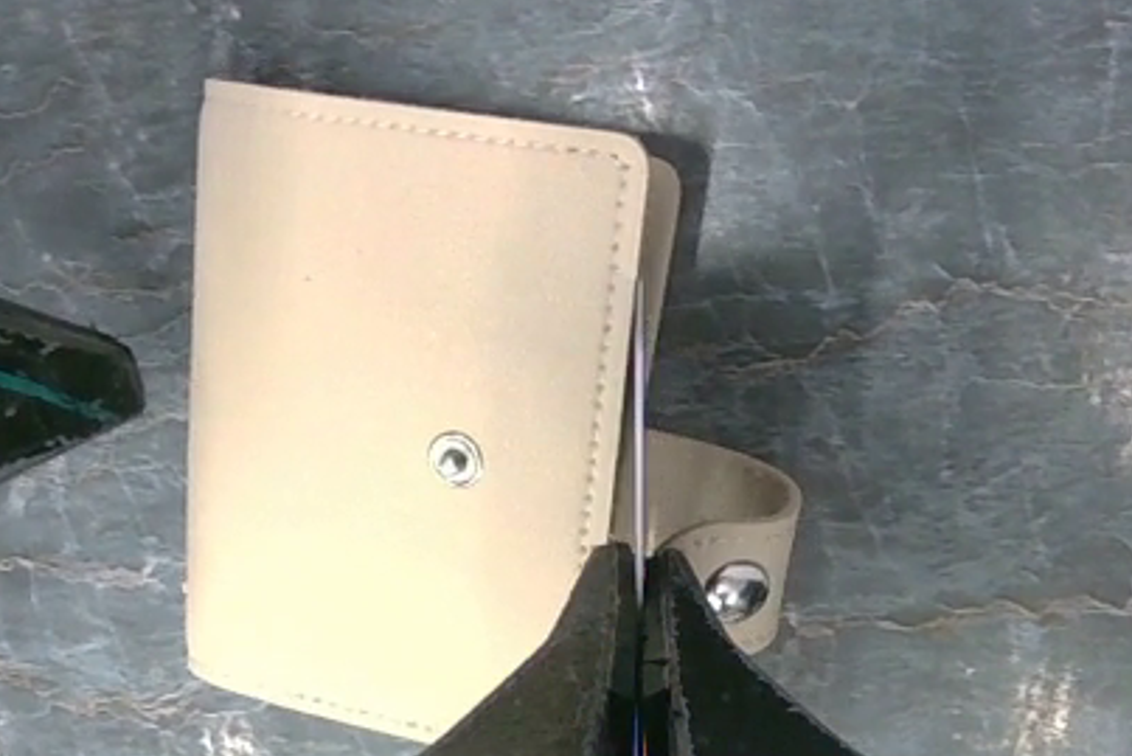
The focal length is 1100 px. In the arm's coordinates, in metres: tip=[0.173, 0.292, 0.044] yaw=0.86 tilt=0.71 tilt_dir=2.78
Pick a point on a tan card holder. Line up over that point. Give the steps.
Tan card holder: at (414, 276)
Spot straight below the gripper: (676, 535)
Offset right in the image ≈ -0.040 m
Offset up in the image ≈ 0.038 m
Image right, in the arm's axes = (cos(yaw), sin(yaw)) = (cos(0.86), sin(0.86)) = (0.652, 0.758)
Image up, in the arm's axes = (-sin(yaw), cos(yaw)) = (-0.758, 0.652)
Move = offset right × image right + offset up × image up = -0.040 × (0.652, 0.758) + 0.038 × (-0.758, 0.652) = (-0.055, -0.006) m
New position = tip + move = (0.173, 0.292) + (-0.055, -0.006) = (0.118, 0.286) m
Length of the move = √((-0.055)² + (-0.006)²) = 0.055 m
Lined up before moving (within 0.02 m)? 0.055 ≥ 0.02, so no
